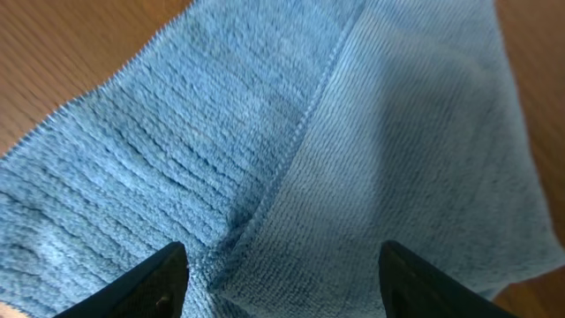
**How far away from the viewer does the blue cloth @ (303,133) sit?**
13.5 centimeters

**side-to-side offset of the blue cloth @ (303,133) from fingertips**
Right by 1.1 centimeters

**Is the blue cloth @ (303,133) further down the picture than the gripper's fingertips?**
No

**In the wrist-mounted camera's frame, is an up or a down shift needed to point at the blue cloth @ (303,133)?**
Up

